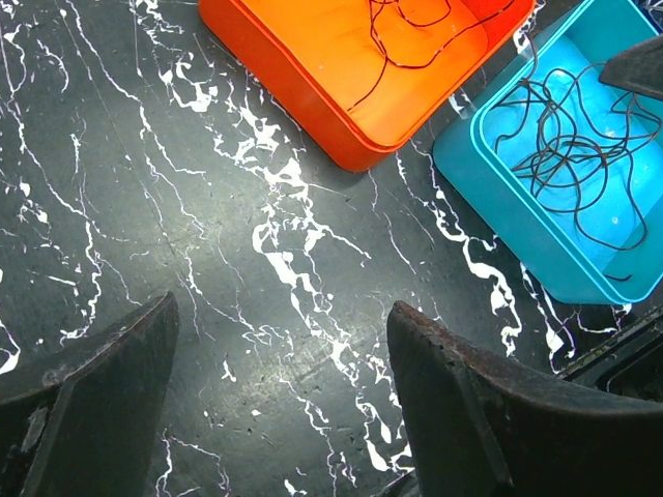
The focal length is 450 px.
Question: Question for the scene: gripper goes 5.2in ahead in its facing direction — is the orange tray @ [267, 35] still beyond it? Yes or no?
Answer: yes

